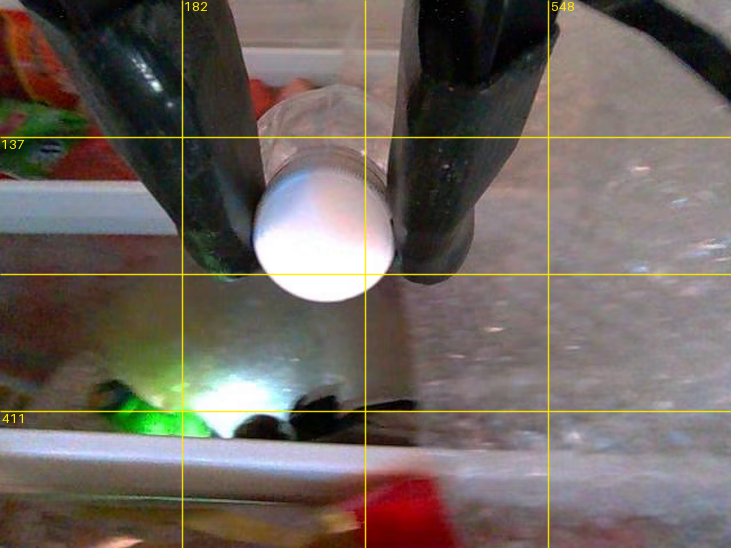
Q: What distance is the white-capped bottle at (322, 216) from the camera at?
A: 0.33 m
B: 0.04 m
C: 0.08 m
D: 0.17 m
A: C
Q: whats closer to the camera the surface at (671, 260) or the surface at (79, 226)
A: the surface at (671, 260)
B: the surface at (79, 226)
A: A
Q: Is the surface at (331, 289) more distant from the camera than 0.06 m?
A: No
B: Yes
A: B
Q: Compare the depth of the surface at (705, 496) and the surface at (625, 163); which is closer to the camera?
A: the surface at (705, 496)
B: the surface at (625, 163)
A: A
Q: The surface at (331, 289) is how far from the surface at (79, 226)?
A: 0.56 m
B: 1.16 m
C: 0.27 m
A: C
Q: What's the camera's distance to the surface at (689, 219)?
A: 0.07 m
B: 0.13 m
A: B
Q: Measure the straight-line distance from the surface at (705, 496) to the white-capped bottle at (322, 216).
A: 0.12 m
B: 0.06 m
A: A
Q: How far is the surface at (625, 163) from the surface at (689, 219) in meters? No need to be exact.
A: 0.03 m
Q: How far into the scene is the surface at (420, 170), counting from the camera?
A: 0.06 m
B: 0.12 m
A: A
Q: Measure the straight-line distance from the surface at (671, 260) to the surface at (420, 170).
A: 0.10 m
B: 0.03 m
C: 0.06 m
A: A
